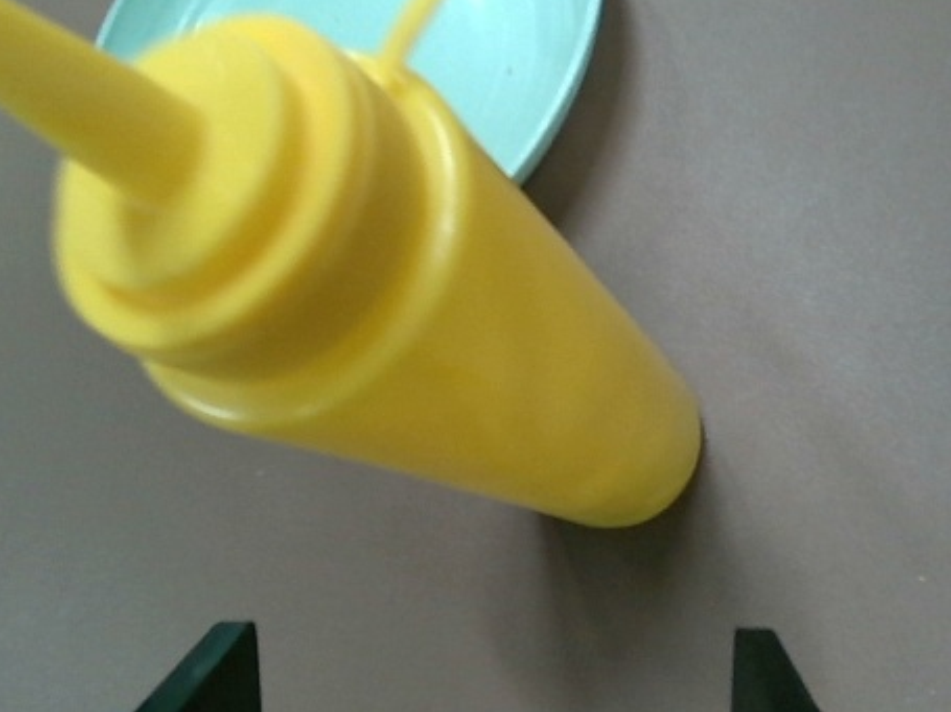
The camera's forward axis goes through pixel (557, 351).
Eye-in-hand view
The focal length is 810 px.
- To reach the yellow squeeze bottle, what x, y, z offset in cm should be added to the fingertip position? Axes are the camera's: x right, y down, z forward.
= [-1.3, -7.1, -9.1]
